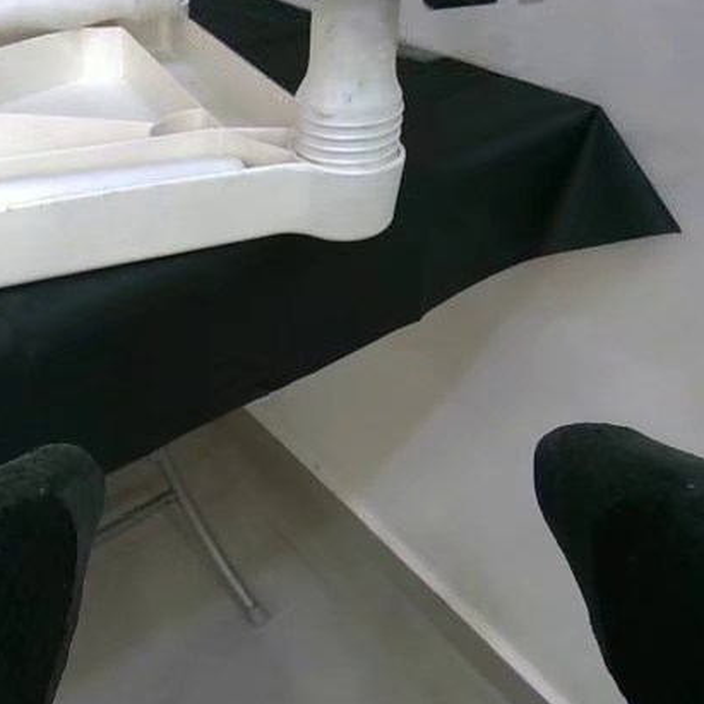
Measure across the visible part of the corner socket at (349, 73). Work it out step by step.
Physical span: about 4.0 cm
Endpoints: (308, 72), (397, 75)
Span in the image = sqrt((397 - 308)^2 + (75 - 72)^2) = 89 px
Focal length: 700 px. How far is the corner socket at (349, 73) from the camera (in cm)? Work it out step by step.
Depth = focal length * physical span / span in the image = 700 * 4.0 / 89 = 31.5 cm
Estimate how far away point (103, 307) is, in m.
0.30
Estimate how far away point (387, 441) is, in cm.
89.5
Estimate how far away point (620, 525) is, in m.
0.08
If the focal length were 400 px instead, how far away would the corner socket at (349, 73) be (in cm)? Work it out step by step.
Depth = focal length * physical span / span in the image = 400 * 4.0 / 89 = 18.0 cm
